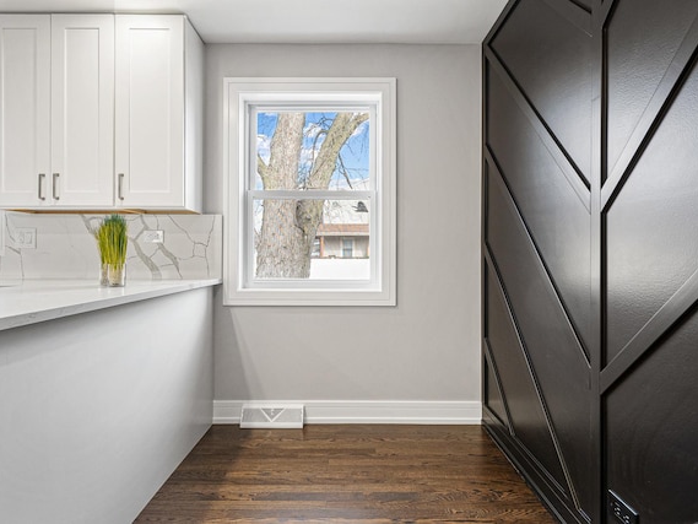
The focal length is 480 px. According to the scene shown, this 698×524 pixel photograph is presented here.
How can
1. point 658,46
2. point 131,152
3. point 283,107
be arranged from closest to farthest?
1. point 658,46
2. point 131,152
3. point 283,107

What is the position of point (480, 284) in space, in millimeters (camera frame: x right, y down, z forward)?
(835, 140, 3050)

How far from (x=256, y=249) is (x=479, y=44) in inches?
76.6

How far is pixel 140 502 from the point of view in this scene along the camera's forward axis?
188cm

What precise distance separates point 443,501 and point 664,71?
68.7 inches

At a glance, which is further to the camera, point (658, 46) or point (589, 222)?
point (589, 222)

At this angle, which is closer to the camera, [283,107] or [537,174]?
[537,174]

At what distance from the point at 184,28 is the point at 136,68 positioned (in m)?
0.35

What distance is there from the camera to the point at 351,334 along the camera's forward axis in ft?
10.1

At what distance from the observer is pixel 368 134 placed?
3236mm

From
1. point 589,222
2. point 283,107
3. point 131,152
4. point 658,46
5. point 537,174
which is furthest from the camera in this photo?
point 283,107

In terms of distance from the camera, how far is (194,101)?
2.84 m

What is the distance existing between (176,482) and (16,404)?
4.04 ft

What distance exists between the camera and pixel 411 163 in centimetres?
305

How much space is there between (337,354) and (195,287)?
1014mm

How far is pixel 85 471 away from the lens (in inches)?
56.8

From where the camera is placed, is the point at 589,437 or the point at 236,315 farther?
the point at 236,315

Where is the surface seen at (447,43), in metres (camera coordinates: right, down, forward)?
(0.62, -1.38, 3.03)

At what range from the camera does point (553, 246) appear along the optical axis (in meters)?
1.89

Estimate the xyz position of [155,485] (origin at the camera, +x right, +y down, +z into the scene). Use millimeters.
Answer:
(-824, 949, 2038)

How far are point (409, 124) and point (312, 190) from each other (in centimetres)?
76

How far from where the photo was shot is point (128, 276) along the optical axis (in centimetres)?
295

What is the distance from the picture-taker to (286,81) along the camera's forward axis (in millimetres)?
3030
